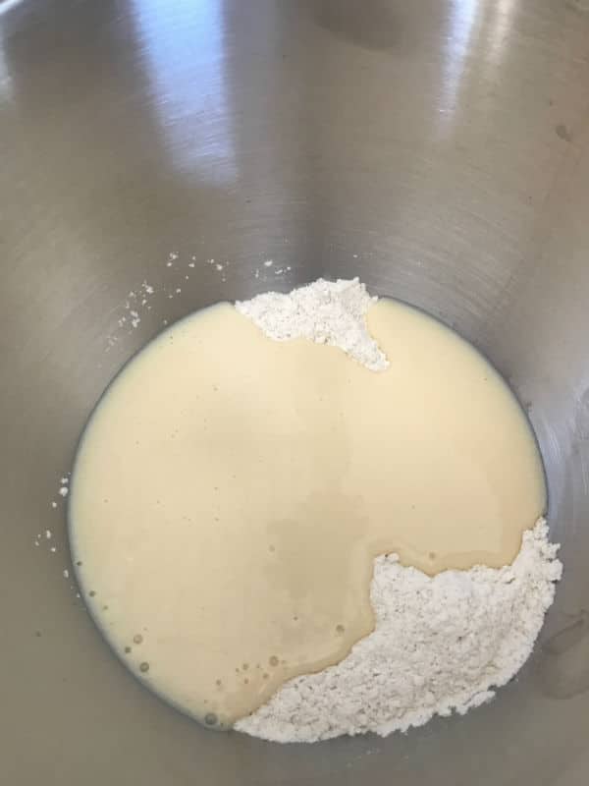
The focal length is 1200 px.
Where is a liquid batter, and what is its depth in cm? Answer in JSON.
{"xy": [286, 496], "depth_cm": 38.4}
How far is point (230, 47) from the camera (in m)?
0.381
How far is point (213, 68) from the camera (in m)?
0.384
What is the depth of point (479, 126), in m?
0.384
